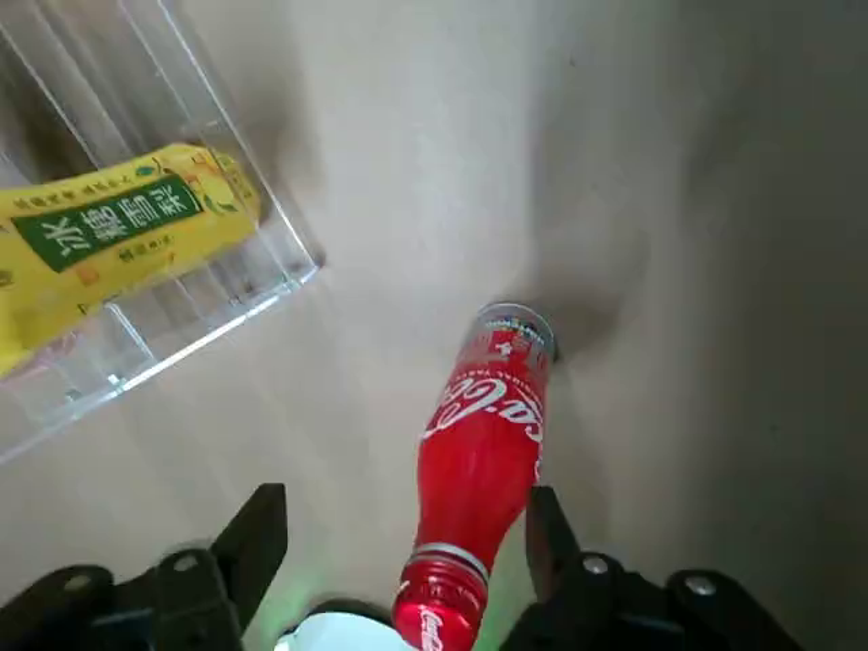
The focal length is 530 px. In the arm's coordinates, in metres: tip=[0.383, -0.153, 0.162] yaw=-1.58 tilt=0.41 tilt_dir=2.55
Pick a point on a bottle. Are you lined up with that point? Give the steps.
Bottle: pixel (482, 434)
Where the gripper would land: (495, 291)
Error right in the picture ≈ 0.012 m, after correcting for the viewing angle (in raw pixels, the point is left of the landing spot)
Error up in the picture ≈ -0.014 m
Picture right, in the arm's axes = (cos(yaw), sin(yaw)) = (cos(-1.58), sin(-1.58)) = (-0.009, -1.000)
Picture up, in the arm's axes = (-sin(yaw), cos(yaw)) = (1.000, -0.009)
Move = error right × picture right + error up × picture up = 0.012 × (-0.009, -1.000) + (-0.014) × (1.000, -0.009) = (-0.014, -0.012) m
New position = tip + move = (0.383, -0.153) + (-0.014, -0.012) = (0.369, -0.165) m
Distance to move = √((-0.014)² + (-0.012)²) = 0.018 m
Lined up (within 0.02 m)? 0.018 < 0.02, so yes
